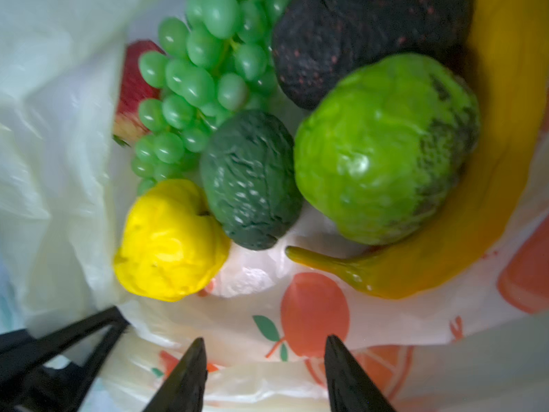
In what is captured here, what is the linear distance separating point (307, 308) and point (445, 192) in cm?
10.1

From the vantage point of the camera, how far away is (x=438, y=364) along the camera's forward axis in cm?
13.2

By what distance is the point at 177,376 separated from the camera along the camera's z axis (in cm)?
6.9

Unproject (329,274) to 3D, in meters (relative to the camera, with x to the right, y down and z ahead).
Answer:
(0.034, 0.040, 0.146)

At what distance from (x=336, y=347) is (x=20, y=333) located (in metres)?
0.192

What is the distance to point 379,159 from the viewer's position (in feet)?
0.255

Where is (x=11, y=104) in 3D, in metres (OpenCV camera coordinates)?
(-0.110, -0.040, 0.093)

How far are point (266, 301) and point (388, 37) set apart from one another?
5.87 inches

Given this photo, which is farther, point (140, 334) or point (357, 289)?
point (140, 334)

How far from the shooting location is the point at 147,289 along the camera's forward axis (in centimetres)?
12.7

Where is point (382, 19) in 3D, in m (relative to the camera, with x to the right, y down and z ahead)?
(0.042, -0.068, 0.097)

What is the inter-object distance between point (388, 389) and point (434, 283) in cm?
7.6

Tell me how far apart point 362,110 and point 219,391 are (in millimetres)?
183

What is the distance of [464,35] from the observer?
103 mm

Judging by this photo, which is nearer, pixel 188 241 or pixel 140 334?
pixel 188 241

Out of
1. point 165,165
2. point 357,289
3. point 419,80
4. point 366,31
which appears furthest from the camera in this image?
point 165,165

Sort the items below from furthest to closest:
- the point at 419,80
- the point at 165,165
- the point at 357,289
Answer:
1. the point at 165,165
2. the point at 357,289
3. the point at 419,80

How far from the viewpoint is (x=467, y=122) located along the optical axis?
0.079 m

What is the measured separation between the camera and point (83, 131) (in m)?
0.127

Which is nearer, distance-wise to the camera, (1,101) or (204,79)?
(1,101)

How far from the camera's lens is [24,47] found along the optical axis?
8.6cm

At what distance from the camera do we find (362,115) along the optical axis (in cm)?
7.9

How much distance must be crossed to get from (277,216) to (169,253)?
60 millimetres
